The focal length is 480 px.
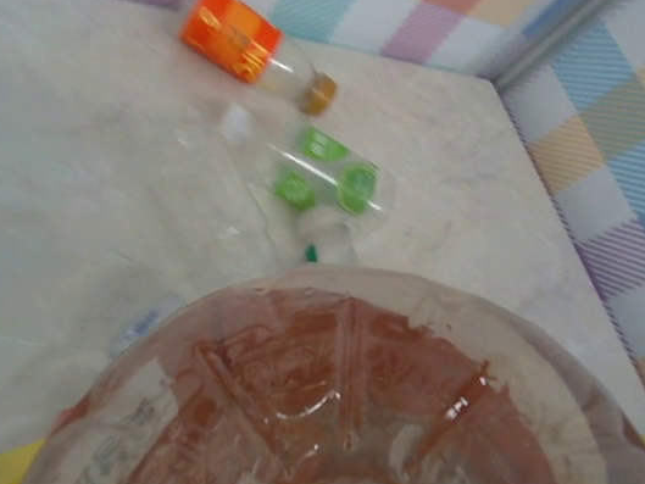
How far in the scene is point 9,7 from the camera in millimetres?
374

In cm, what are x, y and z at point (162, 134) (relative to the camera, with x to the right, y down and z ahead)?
(-13.1, -8.8, 39.6)

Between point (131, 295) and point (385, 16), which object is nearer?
point (131, 295)

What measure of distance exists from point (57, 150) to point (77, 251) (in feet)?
0.262

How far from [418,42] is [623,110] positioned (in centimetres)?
29.8

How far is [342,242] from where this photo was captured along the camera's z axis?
15.17 inches

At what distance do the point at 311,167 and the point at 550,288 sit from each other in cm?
37.2

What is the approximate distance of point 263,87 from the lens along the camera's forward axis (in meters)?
0.462

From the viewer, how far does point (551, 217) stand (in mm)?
666

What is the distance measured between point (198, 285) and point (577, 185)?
59.7 cm

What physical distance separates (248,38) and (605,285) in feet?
1.934

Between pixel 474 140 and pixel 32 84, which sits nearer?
pixel 32 84

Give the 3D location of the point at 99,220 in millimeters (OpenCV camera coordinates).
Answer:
(-156, -15, 338)

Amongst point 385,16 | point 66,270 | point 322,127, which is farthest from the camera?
point 385,16

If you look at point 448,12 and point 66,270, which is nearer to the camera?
point 66,270

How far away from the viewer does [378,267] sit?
454 mm

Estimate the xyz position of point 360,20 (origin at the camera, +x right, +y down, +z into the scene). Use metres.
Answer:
(0.046, -0.267, 0.571)

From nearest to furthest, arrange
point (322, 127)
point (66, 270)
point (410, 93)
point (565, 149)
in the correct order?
point (66, 270)
point (322, 127)
point (410, 93)
point (565, 149)

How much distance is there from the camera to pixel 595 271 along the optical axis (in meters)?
0.685

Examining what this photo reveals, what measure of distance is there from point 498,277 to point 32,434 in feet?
1.507

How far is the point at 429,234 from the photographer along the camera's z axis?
51.3cm

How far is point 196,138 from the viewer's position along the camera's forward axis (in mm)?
411

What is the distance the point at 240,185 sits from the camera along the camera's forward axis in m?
0.413
